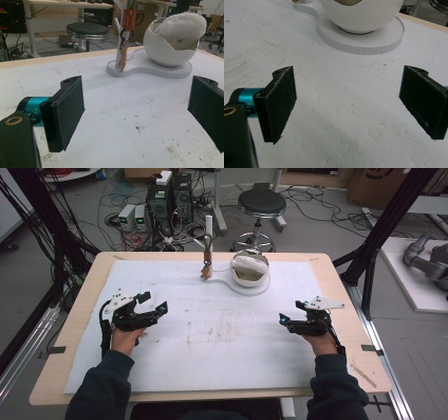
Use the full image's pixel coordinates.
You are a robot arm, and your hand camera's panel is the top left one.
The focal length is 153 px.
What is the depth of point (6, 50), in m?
1.29
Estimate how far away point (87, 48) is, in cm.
123.7
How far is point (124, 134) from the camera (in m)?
0.20
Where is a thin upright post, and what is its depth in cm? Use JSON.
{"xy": [118, 54], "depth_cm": 33.0}
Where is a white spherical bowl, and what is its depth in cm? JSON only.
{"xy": [171, 45], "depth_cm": 36.1}
